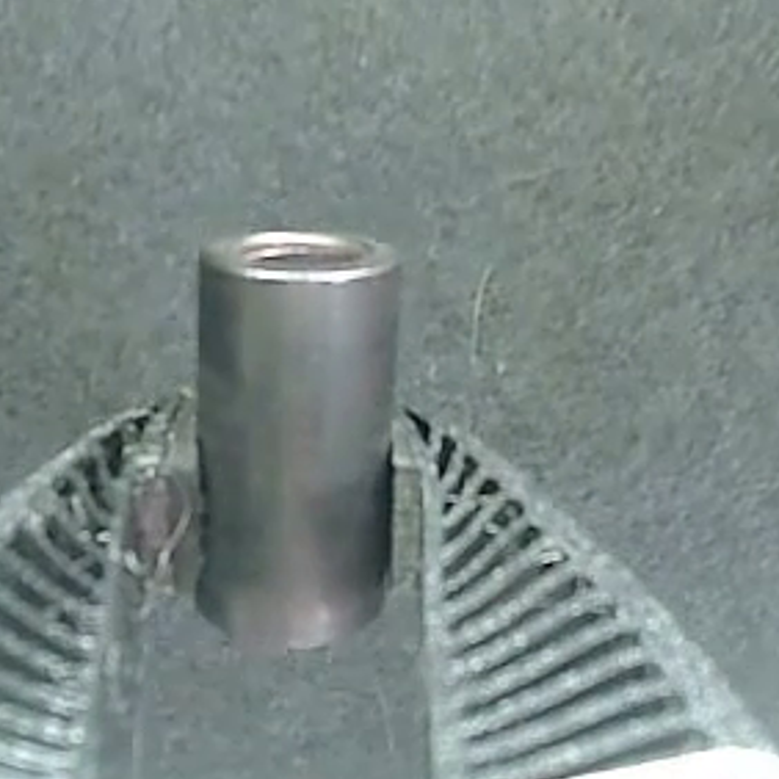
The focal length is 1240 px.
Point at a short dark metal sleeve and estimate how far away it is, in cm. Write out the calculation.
Location: (299, 382)
Endpoints: (198, 440), (389, 445)
Size in the image = √((389 − 198)² + (445 − 440)²) = 191 px
Physical size ≈ 1.8 cm
Depth = focal length × physical size / size in the image = 1240 × 1.8 / 191 = 11.7 cm
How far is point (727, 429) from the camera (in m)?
0.177
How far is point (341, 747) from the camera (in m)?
0.151
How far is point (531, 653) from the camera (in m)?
0.095
